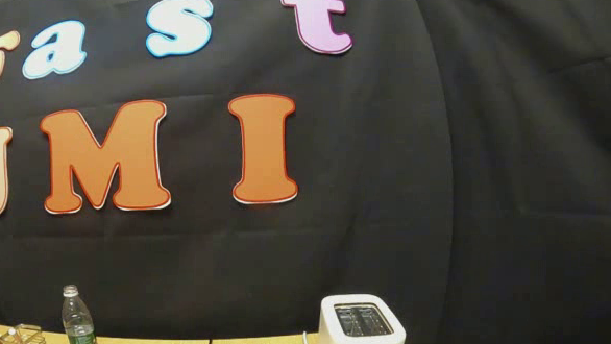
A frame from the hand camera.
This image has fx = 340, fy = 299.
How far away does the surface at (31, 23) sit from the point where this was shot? 68.8 centimeters
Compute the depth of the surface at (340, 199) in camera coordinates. 84.8 centimeters
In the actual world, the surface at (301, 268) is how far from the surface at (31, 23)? 120.2 centimeters
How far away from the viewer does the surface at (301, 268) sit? 81.4 centimeters
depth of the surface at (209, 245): 76.6 centimeters
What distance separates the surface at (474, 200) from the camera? 85.2 centimeters
